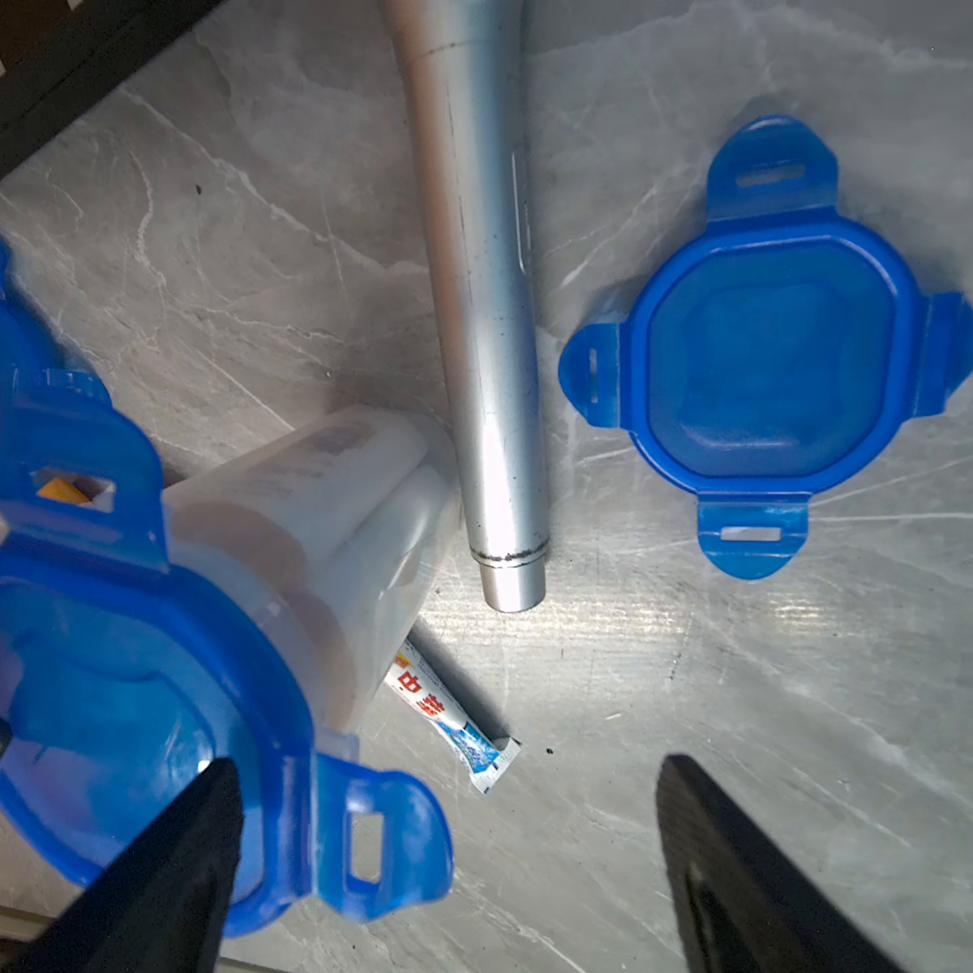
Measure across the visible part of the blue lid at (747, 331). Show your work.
Real size ≈ 8.5 cm
Edge pixels: (673, 255), (872, 459)
Size in the image = √((872 - 673)² + (459 - 255)²) = 285 px
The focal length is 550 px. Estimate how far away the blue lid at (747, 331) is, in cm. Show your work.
Distance from the camera = focal length · real size / size in the image = 550 · 8.5 / 285 = 16.4 cm
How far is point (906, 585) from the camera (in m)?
0.192
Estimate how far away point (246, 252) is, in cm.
22.4
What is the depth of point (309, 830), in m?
0.096
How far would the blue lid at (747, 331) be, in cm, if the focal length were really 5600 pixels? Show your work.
Distance from the camera = focal length · real size / size in the image = 5600 · 8.5 / 285 = 167.0 cm
